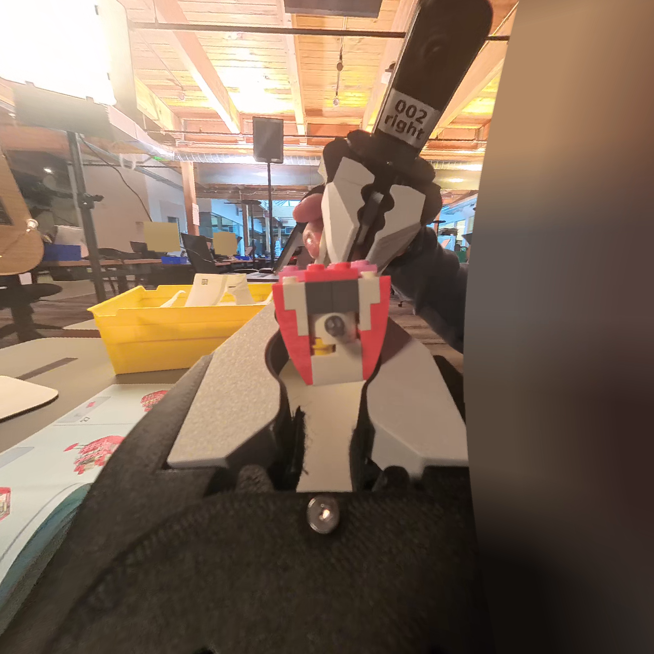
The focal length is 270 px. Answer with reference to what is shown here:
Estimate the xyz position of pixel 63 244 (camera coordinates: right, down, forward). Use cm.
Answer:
(-168.1, -52.6, 174.9)

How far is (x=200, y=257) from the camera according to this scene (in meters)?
2.257

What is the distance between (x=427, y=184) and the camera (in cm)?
20.2

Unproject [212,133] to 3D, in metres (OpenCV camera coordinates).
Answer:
(-2.077, -3.503, 4.972)

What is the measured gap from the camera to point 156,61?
3797 mm

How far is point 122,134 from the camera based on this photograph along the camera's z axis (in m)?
4.113

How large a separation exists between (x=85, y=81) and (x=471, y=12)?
875 millimetres

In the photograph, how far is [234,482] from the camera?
6.5 centimetres

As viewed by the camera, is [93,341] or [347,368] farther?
[93,341]

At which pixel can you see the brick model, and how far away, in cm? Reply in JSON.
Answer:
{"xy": [330, 318], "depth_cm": 8.3}

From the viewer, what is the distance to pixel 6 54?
1.800 feet

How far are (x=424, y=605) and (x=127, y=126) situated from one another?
5963mm

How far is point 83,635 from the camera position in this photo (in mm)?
38

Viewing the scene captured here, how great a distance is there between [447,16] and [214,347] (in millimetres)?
422

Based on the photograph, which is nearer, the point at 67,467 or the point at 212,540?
the point at 212,540

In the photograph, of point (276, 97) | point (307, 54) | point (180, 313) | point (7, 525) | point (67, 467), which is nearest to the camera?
point (7, 525)

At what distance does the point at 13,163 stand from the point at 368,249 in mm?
6763

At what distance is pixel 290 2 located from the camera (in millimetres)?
1910
